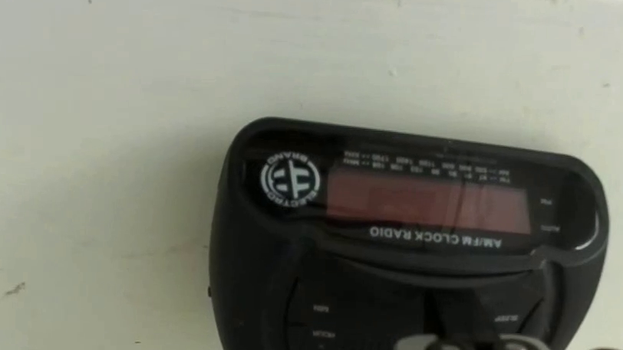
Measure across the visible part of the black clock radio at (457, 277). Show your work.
Physical span ≈ 13.0 cm
Endpoints: (210, 249), (593, 293)
Apparent span = √((593 − 210)² + (293 − 249)²) = 386 px
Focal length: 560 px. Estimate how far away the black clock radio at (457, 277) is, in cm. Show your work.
Distance from the camera = focal length × physical span / apparent span = 560 × 13.0 / 386 = 18.9 cm
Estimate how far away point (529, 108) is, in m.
0.199
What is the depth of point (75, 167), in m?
0.195
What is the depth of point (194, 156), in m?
0.197
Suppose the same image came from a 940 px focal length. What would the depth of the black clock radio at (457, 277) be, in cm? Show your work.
Distance from the camera = focal length × physical span / apparent span = 940 × 13.0 / 386 = 31.7 cm
